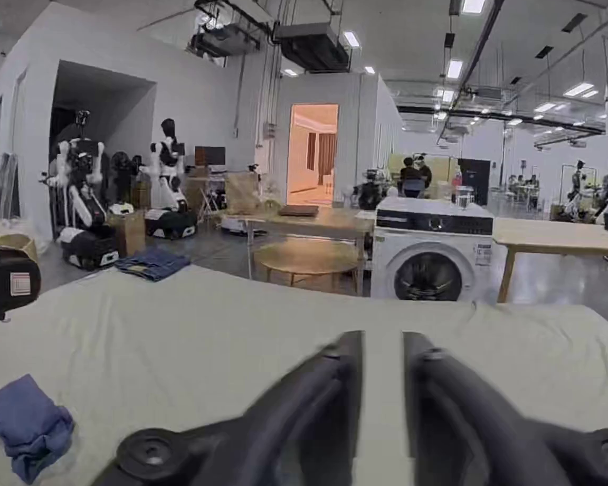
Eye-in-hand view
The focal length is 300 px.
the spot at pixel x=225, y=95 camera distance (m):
5.87
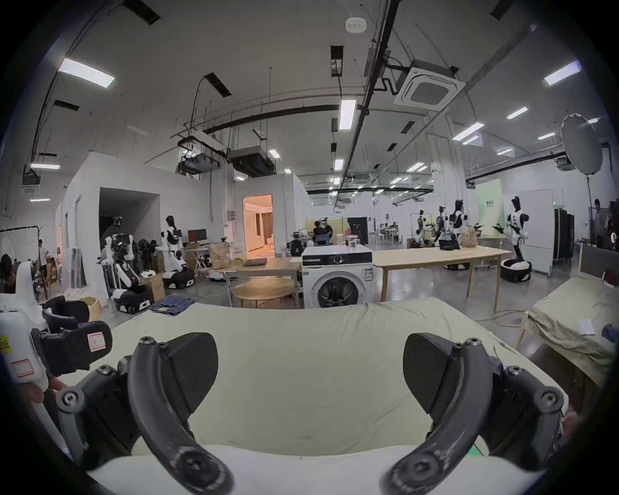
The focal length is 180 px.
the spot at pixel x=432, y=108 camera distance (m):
2.27
